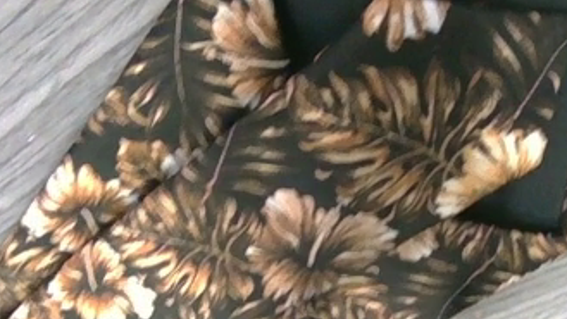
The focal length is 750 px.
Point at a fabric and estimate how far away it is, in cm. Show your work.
Pixel: (340, 159)
Endpoints: (121, 76), (452, 313)
Size in pixels = √((452 - 121)² + (313 - 76)²) = 407 px
Physical size ≈ 7.3 cm
Depth = focal length × physical size / size in pixels = 750 × 7.3 / 407 = 13.5 cm
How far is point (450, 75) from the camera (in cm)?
11.3
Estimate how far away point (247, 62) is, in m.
0.118
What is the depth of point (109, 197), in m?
0.140
